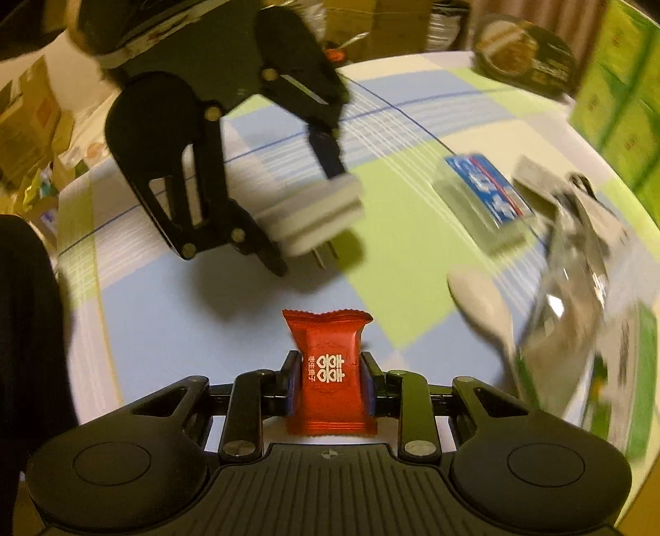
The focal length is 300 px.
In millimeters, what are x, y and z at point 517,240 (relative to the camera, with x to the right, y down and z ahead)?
(142, -34, 200)

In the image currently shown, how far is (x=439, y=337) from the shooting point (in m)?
0.166

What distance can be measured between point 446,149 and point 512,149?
0.271ft

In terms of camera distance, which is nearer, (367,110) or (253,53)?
(253,53)

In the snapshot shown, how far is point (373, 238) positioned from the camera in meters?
0.198

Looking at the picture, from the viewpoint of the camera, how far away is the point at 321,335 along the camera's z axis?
0.140 metres

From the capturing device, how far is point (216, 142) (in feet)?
0.399

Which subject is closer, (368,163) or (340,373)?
(340,373)

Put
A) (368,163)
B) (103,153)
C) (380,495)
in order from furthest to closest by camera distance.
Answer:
(103,153), (368,163), (380,495)

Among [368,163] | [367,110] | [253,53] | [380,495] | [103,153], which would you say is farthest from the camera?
[103,153]

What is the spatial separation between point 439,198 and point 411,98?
0.158 metres

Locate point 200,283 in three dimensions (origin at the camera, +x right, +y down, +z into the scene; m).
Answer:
(-0.080, -0.001, 0.180)

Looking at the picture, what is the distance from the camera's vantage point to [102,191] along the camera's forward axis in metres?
0.225

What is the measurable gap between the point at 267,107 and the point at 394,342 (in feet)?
0.856

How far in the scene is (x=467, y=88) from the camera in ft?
1.025

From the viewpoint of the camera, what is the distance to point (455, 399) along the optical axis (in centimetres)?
8.4

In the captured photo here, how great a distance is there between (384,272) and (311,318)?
0.208 ft

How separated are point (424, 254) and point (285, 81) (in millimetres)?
136

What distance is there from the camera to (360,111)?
270mm

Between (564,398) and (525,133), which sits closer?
(564,398)

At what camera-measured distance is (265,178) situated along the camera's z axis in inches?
8.75

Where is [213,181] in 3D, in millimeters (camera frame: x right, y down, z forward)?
(-54, -48, 130)

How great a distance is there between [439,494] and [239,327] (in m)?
0.144
